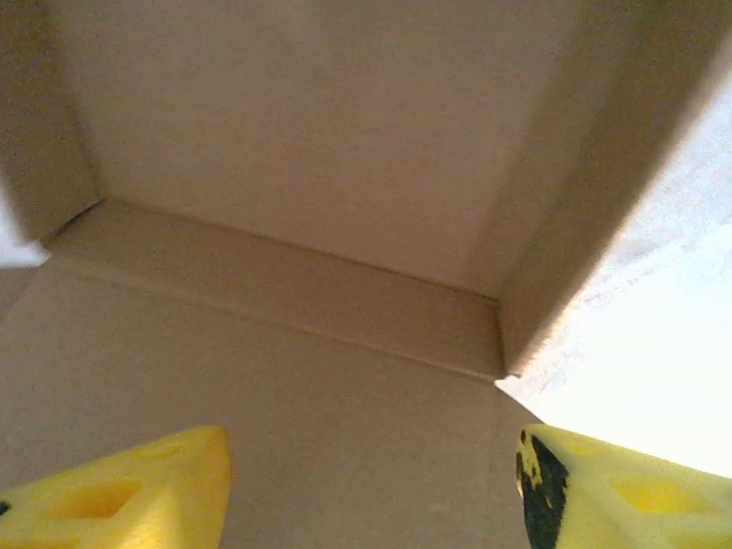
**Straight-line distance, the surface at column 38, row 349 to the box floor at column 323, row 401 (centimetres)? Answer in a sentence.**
A straight line from the surface at column 38, row 349 to the box floor at column 323, row 401 would be 10.3 centimetres long.

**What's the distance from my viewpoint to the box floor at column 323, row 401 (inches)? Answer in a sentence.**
Measured from the camera, the box floor at column 323, row 401 is 6.7 inches away.

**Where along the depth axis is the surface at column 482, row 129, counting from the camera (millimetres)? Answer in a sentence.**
The surface at column 482, row 129 appears at a camera distance of 163 millimetres.

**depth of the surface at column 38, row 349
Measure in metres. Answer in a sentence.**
Relative to the camera, the surface at column 38, row 349 sits at a depth of 0.165 metres.

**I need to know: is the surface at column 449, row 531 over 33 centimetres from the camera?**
No.

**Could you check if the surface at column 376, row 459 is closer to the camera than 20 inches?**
Yes.

